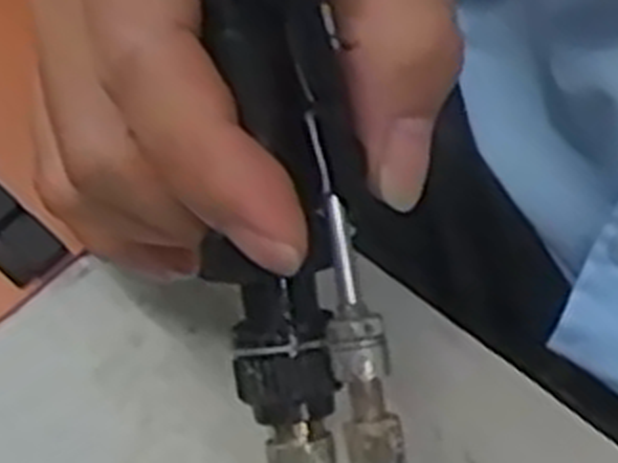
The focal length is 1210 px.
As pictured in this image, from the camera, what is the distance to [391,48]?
225 mm

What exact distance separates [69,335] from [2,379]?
1.9 cm

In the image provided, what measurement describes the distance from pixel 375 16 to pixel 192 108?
0.045 m

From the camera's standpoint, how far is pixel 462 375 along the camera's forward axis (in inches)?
11.11

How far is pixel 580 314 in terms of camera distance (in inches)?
15.57

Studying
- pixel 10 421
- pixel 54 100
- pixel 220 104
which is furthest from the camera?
pixel 10 421

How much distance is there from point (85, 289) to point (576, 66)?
6.69 inches

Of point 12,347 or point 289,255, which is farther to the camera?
point 12,347

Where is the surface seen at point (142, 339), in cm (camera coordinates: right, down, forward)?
(-4.0, 2.6, 28.6)

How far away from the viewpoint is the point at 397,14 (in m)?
0.227

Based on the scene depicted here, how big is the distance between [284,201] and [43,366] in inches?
4.10

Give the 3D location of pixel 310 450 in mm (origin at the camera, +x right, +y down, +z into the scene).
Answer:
(0, 40, 223)

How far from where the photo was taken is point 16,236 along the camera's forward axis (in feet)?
0.984

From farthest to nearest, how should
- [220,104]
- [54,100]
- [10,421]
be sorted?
[10,421]
[54,100]
[220,104]

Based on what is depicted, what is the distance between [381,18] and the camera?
0.227m

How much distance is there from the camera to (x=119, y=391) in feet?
0.922

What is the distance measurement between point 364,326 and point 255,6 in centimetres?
6.1

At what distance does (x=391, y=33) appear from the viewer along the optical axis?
0.226 meters

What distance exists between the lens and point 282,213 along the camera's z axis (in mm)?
207

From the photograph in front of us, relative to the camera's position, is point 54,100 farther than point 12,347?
No

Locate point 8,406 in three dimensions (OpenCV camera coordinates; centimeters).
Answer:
(-7.0, 4.1, 28.0)

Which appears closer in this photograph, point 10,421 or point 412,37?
point 412,37

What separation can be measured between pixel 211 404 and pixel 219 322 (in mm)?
22
